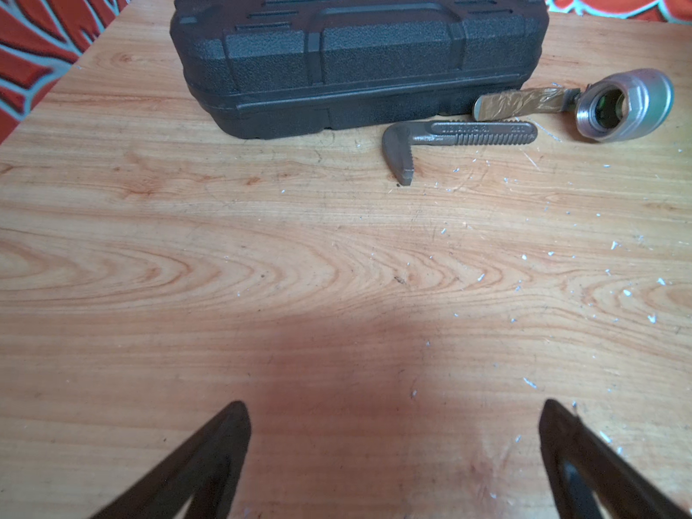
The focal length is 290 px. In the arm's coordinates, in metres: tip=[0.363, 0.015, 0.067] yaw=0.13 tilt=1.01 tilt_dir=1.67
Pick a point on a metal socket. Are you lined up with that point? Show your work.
Metal socket: at (622, 105)
Spot straight below the gripper: (384, 423)
Error right in the image ≈ 0.174 m
Error up in the image ≈ 0.192 m
Image right, in the arm's axes = (cos(yaw), sin(yaw)) = (cos(0.13), sin(0.13)) = (0.992, 0.130)
Image up, in the arm's axes = (-sin(yaw), cos(yaw)) = (-0.130, 0.992)
Move = error right * image right + error up * image up = 0.174 * (0.992, 0.130) + 0.192 * (-0.130, 0.992) = (0.148, 0.213) m
Goal = tip + move = (0.363, 0.015) + (0.148, 0.213) = (0.511, 0.228) m
Distance to move = sqrt(0.148^2 + 0.213^2) = 0.259 m
Lined up (within 0.02 m)? 0.259 >= 0.02, so no
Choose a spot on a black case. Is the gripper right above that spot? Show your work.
Black case: at (356, 59)
Spot straight below the gripper: (384, 423)
Error right in the image ≈ -0.021 m
Error up in the image ≈ 0.185 m
Image right, in the arm's axes = (cos(yaw), sin(yaw)) = (cos(0.13), sin(0.13)) = (0.992, 0.130)
Image up, in the arm's axes = (-sin(yaw), cos(yaw)) = (-0.130, 0.992)
Move = error right * image right + error up * image up = -0.021 * (0.992, 0.130) + 0.185 * (-0.130, 0.992) = (-0.045, 0.181) m
Goal = tip + move = (0.363, 0.015) + (-0.045, 0.181) = (0.318, 0.196) m
Distance to move = sqrt((-0.045)^2 + 0.181^2) = 0.187 m
Lined up (within 0.02 m)? 0.187 >= 0.02, so no
